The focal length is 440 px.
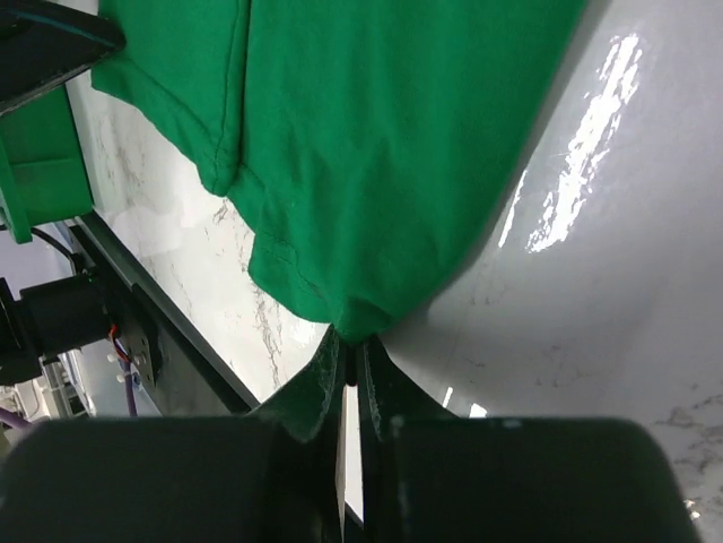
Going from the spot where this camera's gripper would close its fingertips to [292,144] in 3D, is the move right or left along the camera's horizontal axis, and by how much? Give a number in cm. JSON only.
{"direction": "left", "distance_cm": 2.0}

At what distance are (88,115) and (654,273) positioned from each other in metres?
0.366

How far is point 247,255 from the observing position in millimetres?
200

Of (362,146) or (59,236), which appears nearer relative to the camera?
(362,146)

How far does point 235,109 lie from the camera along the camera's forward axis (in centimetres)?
16.2

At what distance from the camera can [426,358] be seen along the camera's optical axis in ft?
0.441

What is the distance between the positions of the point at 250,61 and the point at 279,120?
25mm

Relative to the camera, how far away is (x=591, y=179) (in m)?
0.086

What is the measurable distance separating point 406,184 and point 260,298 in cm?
11.1

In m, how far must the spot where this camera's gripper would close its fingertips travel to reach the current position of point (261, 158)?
0.071

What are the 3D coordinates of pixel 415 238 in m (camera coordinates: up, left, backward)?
(0.009, -0.015, -0.118)

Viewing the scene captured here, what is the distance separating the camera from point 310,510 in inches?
2.20

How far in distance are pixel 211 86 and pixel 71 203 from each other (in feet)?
0.883

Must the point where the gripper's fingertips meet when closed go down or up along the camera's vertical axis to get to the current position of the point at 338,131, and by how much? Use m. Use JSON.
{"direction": "up", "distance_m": 0.061}

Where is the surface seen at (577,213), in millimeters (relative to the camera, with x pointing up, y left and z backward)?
(12, -45, -90)

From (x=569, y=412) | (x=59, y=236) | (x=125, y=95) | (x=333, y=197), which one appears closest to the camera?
(x=569, y=412)

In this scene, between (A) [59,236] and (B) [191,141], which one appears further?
(A) [59,236]

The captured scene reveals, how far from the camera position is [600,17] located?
78mm

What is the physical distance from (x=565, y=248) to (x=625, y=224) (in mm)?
13

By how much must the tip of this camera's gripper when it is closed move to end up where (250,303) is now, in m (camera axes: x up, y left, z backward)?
(0.006, 0.051, -0.064)

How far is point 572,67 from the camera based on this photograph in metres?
0.083

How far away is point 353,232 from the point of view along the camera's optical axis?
12.7cm

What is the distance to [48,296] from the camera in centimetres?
36.1

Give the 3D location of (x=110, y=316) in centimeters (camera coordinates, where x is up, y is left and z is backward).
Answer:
(-3.8, 22.0, -38.6)

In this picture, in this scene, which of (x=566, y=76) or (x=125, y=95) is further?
(x=125, y=95)

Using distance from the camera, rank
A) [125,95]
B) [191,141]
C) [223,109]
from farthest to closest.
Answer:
[125,95]
[191,141]
[223,109]
